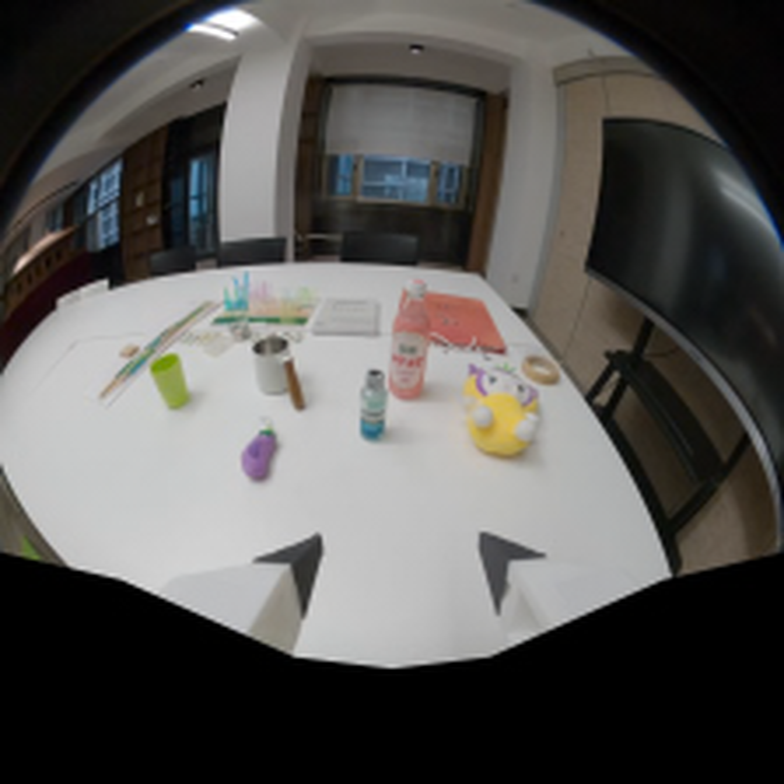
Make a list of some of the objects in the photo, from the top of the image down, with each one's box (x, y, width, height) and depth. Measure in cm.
1. black chair: [340, 231, 80, 35]; 173.9 cm
2. black chair: [217, 238, 70, 28]; 152.6 cm
3. black chair: [150, 245, 46, 31]; 165.4 cm
4. pink bottle: [388, 280, 42, 119]; 48.7 cm
5. red folder: [424, 290, 84, 64]; 86.6 cm
6. gray notebook: [312, 298, 70, 38]; 82.5 cm
7. metal cup: [252, 336, 38, 60]; 50.9 cm
8. green cup: [150, 354, 39, 56]; 44.6 cm
9. tape roll: [522, 357, 38, 28]; 70.6 cm
10. yellow plush toy: [462, 364, 77, 91]; 46.2 cm
11. small blue bottle: [360, 371, 28, 70]; 43.4 cm
12. purple eggplant toy: [242, 427, 34, 53]; 41.4 cm

